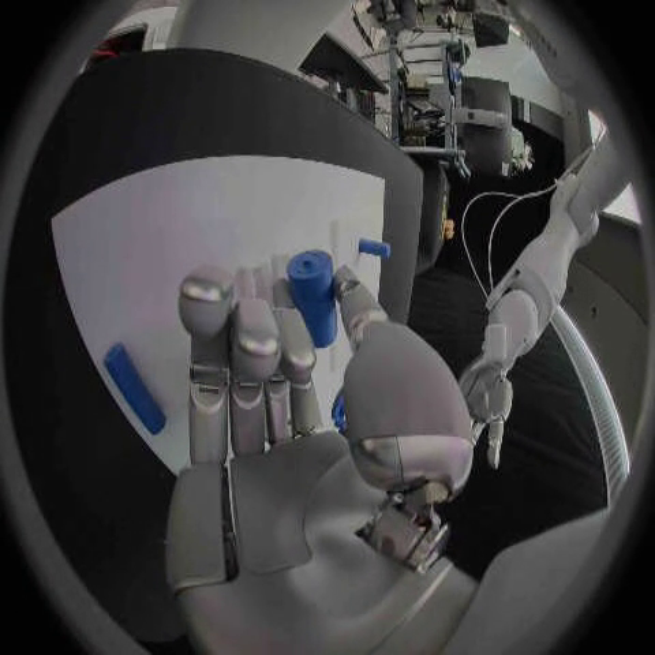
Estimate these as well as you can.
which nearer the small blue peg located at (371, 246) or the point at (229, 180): The point at (229, 180)
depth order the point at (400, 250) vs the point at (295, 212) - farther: The point at (400, 250)
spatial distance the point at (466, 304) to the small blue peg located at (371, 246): 225 cm
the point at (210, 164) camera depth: 9 cm
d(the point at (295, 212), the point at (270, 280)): 6 cm
